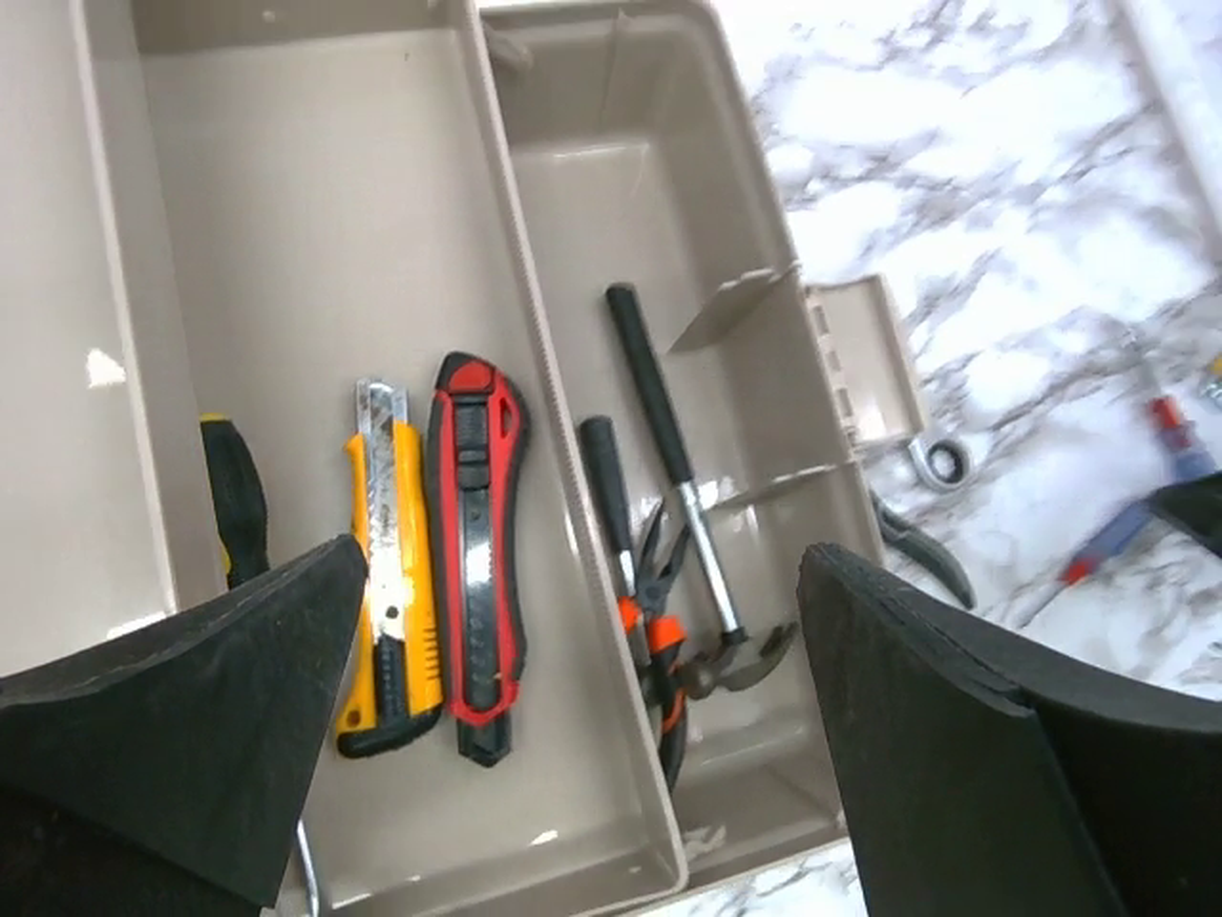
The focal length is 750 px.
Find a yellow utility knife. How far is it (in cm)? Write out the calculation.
Pixel: (392, 707)
Endpoints: (388, 749), (400, 388)
Span in the image = √((400 − 388)² + (749 − 388)²) = 361 px
Actual span ≈ 13.7 cm
Distance from the camera = focal length × actual span ÷ span in the image = 750 × 13.7 ÷ 361 = 28.5 cm
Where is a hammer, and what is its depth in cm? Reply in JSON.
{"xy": [739, 660], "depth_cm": 40.0}
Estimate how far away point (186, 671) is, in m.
0.087
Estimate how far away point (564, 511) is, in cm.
31.0
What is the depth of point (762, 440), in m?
0.434
